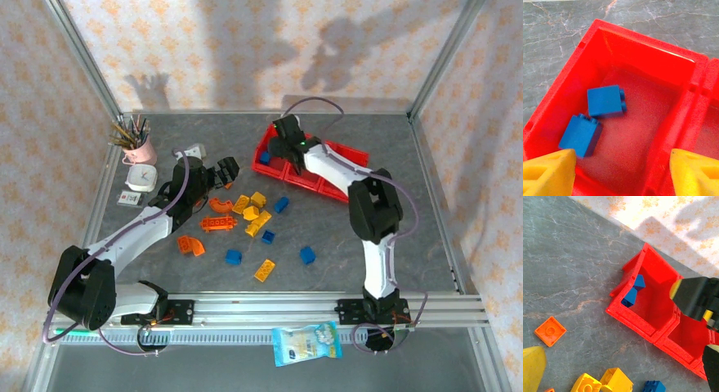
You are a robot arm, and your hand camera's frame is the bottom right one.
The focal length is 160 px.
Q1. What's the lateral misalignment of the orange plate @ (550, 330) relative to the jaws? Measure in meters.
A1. Left 0.106 meters

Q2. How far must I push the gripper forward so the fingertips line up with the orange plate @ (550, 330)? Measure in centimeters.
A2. 11.6 centimeters

